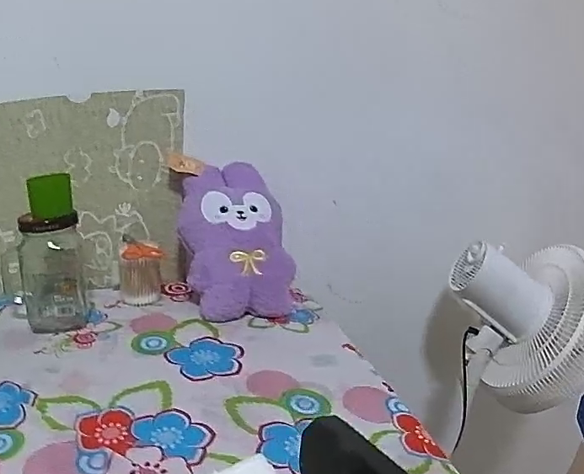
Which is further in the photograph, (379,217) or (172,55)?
(379,217)

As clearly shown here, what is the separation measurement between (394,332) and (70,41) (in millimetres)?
696

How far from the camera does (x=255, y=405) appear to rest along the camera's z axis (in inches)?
17.87

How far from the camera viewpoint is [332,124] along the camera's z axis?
77.3 cm

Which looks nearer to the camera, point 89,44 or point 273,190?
point 89,44

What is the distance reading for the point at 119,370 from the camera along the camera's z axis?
1.613 ft

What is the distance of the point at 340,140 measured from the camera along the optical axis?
0.784 m

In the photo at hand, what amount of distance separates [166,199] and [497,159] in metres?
0.583

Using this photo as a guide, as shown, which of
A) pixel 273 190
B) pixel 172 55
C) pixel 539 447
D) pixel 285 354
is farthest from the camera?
pixel 539 447

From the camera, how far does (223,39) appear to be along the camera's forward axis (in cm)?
68.8

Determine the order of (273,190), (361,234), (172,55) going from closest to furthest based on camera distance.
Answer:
(172,55), (273,190), (361,234)

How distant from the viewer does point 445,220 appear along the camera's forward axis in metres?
0.886

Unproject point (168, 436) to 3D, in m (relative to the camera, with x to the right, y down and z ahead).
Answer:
(-0.100, 0.164, 0.396)

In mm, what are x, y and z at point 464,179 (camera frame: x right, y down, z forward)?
(302, -114, 878)

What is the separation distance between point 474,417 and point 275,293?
689mm

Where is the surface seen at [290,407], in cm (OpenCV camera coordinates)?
(0.0, 15.5, 46.0)

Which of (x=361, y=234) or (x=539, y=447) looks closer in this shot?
(x=361, y=234)

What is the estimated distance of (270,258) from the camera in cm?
64.8

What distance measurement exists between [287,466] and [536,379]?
486 mm

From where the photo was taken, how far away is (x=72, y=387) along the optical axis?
45.2 centimetres

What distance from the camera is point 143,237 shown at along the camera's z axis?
2.358 ft

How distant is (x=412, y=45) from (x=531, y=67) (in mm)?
268

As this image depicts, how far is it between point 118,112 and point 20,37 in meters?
0.173
